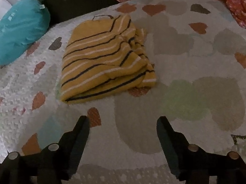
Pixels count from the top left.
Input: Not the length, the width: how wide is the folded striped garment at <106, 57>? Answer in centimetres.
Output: 20.7 centimetres
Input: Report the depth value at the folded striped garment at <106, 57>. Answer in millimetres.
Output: 331 millimetres
